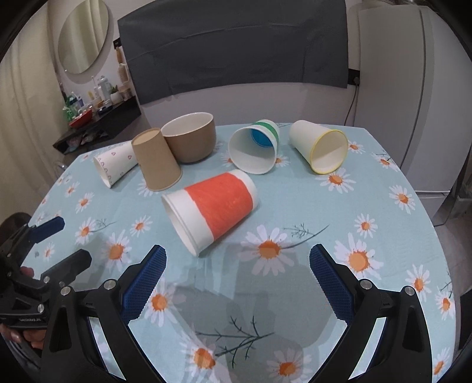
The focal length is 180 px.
For someone behind the camera facing the same way, is the yellow-rimmed cup located at <323, 146> on their left-hand side?
no

If I put my fingers on the right side of the yellow-rimmed cup located at <323, 146>, from the camera's view, are they between the yellow-rimmed cup located at <323, 146> and the brown cup located at <161, 171>?
no

With col = int(2 * x / width), which index would the brown cup located at <161, 171> get, column 1 or column 0?
column 0

